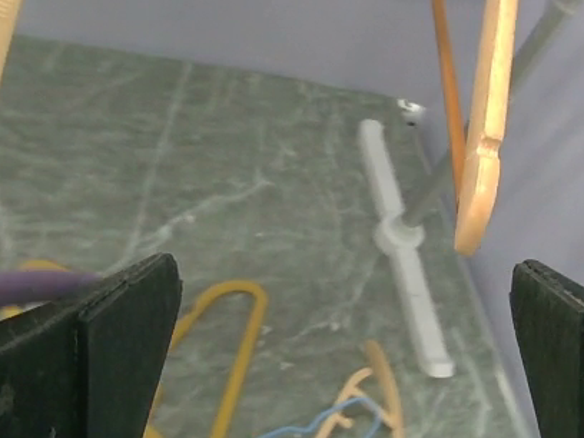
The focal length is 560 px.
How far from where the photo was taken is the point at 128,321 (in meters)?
0.124

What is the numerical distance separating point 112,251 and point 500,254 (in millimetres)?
470

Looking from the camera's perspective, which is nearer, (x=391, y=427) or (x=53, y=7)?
(x=391, y=427)

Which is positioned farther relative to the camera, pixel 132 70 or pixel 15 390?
pixel 132 70

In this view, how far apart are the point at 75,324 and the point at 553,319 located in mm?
91

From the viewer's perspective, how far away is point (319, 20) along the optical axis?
753 mm

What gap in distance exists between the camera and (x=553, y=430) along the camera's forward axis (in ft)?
0.364

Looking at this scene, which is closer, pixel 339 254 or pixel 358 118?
pixel 339 254

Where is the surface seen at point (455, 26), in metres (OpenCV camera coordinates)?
(0.237, -0.279, 0.783)

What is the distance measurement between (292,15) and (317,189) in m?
0.235

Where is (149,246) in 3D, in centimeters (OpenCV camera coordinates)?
(-14.2, 2.8, 59.6)

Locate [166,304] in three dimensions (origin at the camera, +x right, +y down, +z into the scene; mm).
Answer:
(-31, 21, 148)

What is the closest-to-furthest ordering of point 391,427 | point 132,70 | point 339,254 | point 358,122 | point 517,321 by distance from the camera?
point 517,321, point 391,427, point 339,254, point 132,70, point 358,122

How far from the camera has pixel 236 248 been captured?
629 mm

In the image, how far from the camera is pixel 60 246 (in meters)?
0.567

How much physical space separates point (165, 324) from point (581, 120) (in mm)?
594

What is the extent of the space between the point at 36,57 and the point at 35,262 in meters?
0.275

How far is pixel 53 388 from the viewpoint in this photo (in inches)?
3.83

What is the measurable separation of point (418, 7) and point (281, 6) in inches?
7.53

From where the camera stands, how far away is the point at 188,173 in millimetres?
666

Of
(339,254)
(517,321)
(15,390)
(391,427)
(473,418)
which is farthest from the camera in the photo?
(339,254)

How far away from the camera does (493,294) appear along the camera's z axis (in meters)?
0.726

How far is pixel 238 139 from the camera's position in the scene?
0.721 metres
